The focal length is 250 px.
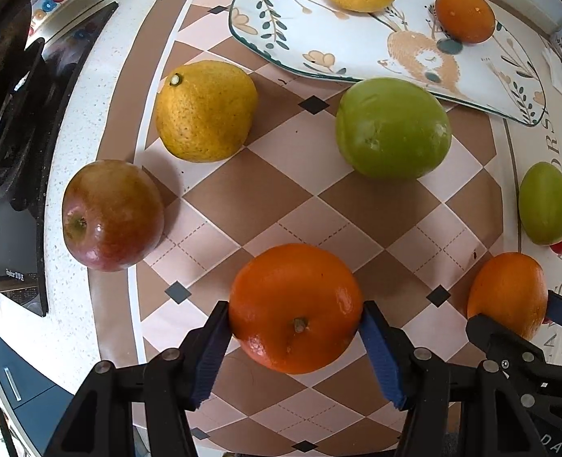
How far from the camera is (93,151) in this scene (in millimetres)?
156

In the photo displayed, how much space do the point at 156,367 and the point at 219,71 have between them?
0.407 feet

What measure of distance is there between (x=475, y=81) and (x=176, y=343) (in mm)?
296

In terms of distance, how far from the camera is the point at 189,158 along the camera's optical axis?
0.388ft

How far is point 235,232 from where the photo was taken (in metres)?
0.143

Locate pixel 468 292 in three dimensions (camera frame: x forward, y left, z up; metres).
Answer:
(0.129, -0.126, -0.042)

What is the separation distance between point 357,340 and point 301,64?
0.170 metres

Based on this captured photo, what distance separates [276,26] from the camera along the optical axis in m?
0.138

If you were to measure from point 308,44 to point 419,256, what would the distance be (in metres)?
0.159

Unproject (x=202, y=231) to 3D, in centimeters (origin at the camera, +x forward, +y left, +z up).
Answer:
(14.5, 4.7, -0.1)

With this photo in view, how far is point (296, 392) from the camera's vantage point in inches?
5.31

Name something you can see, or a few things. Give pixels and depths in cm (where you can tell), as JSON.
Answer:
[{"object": "red apple", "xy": [113, 215], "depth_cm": 10.1}, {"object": "orange", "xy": [295, 308], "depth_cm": 9.1}, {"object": "green fruit", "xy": [392, 127], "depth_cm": 9.0}, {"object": "patterned plate", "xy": [333, 41], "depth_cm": 13.7}, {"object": "checked mat", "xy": [285, 190], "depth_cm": 14.2}, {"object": "worktop", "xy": [77, 300]}]

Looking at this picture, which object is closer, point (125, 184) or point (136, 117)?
point (125, 184)

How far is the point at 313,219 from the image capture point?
0.458ft

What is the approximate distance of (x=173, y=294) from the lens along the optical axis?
0.474 ft

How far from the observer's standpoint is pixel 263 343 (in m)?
0.091

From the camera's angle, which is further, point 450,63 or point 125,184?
point 450,63
